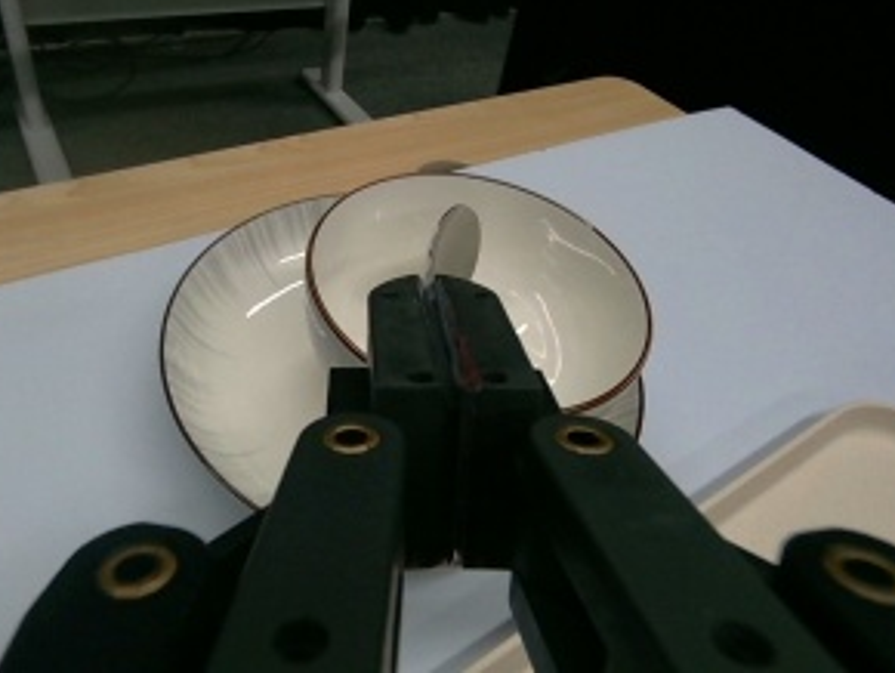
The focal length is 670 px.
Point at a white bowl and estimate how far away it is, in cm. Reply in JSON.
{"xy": [553, 267], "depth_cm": 25.2}
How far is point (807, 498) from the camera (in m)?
0.26
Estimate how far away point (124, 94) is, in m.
1.72
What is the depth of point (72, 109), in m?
1.64
